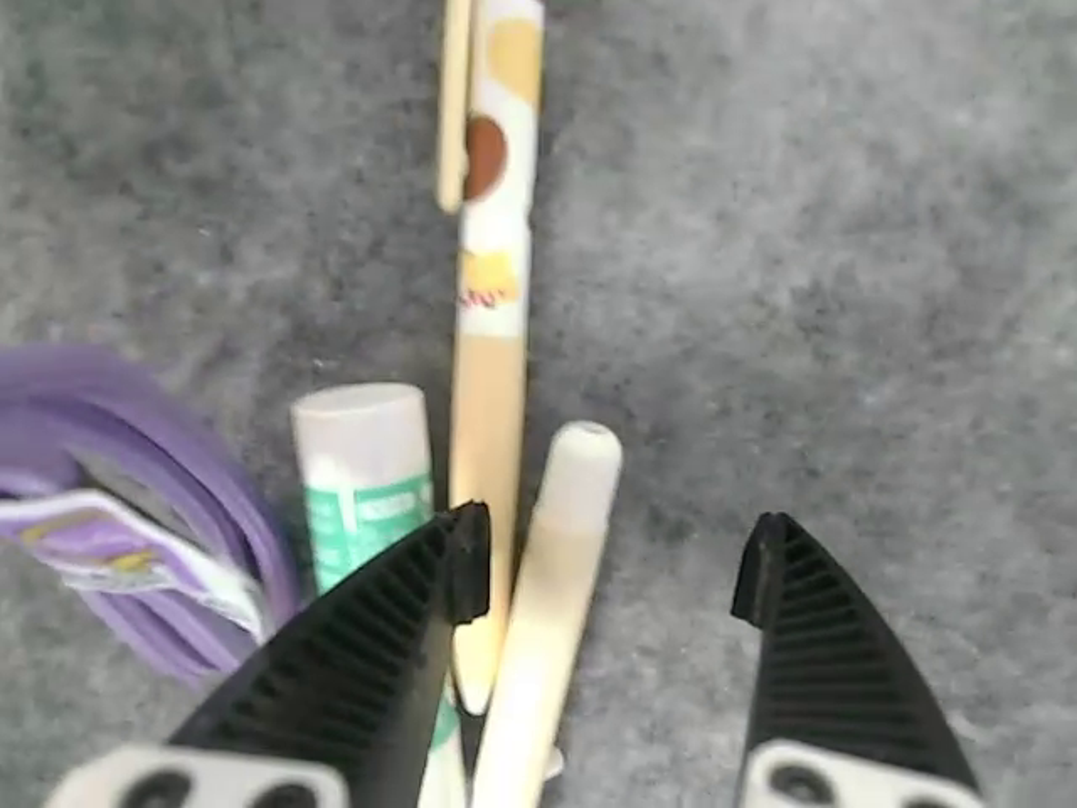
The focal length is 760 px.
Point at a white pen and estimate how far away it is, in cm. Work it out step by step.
Position in the image: (567, 507)
Endpoints: (510, 609), (584, 626)
Span in pixels = √((584 - 510)² + (626 - 609)²) = 76 px
Real span ≈ 1.3 cm
Distance from the camera = focal length × real span / span in pixels = 760 × 1.3 / 76 = 13.0 cm
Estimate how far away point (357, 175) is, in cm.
12.7
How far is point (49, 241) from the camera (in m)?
0.131
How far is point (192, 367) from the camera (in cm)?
13.4
